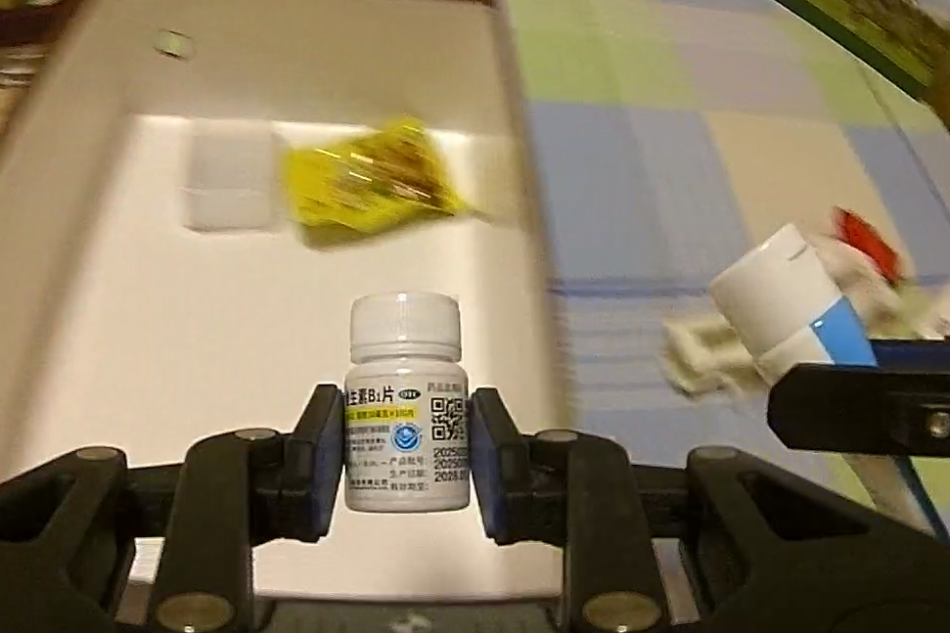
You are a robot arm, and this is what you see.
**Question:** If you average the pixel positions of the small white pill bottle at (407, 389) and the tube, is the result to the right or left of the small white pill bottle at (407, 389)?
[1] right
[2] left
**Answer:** 1

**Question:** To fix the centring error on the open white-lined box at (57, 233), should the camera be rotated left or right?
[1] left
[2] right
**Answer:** 1

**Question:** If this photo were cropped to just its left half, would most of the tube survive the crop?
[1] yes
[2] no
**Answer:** 2

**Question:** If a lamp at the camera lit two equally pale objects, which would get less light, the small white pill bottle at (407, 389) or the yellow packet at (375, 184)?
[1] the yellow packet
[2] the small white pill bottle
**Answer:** 1

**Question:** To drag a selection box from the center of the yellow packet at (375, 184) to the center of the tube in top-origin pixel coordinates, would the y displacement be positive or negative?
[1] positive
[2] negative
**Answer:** 1

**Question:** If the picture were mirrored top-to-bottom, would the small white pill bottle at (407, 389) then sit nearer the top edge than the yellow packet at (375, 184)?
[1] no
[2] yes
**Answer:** 2

